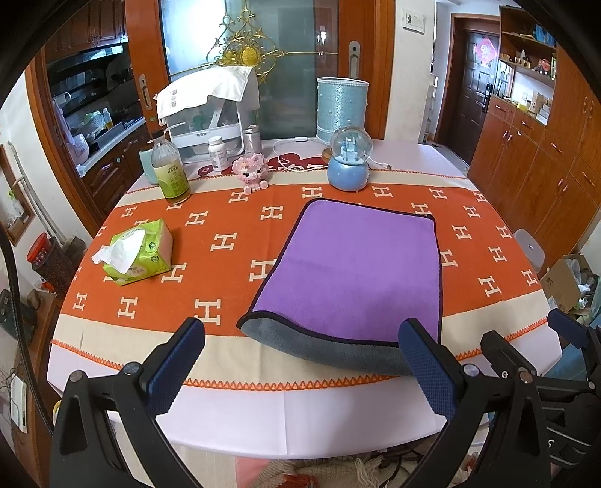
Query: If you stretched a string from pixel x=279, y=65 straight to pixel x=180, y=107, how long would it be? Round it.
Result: Approx. 36 cm.
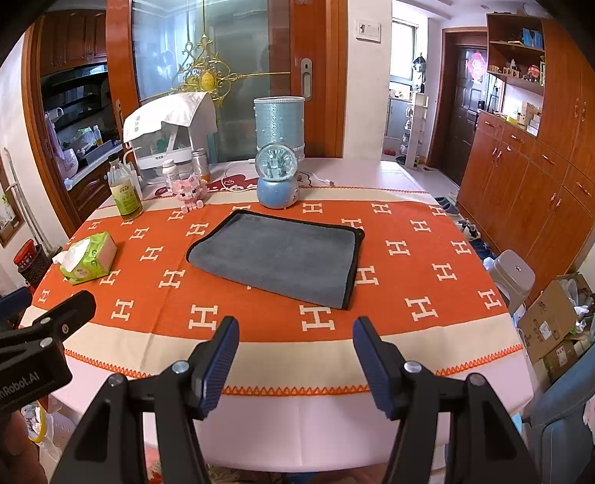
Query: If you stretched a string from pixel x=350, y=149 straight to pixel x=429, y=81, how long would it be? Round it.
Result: Approx. 283 cm.
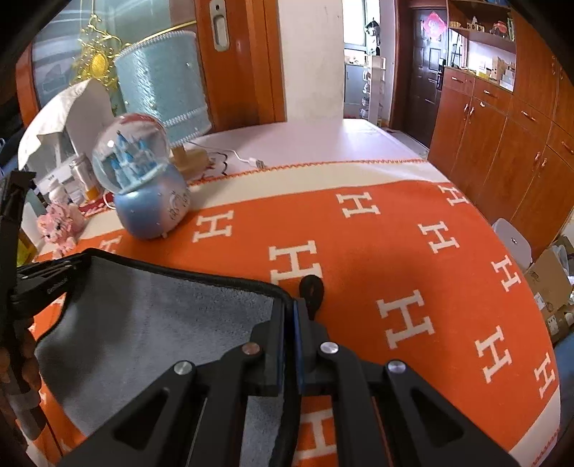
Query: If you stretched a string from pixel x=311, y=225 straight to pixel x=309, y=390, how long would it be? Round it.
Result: Approx. 19 cm.
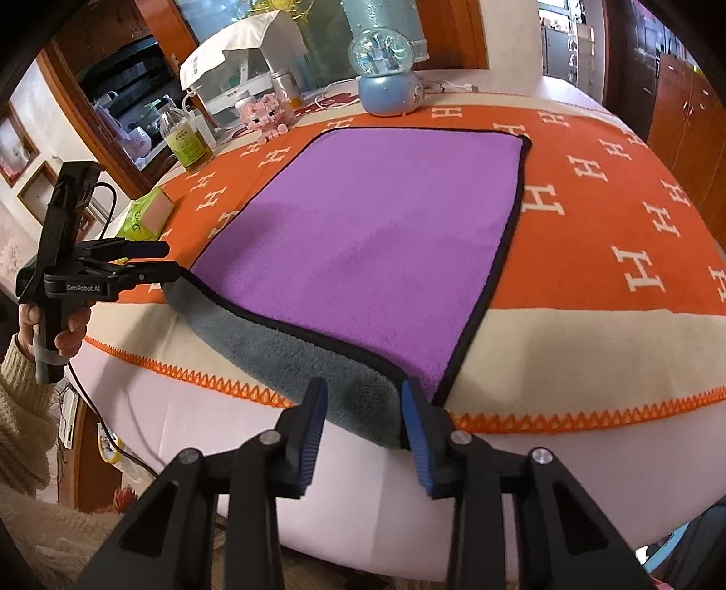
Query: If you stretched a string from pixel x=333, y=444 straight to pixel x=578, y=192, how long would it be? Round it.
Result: Approx. 31 cm.
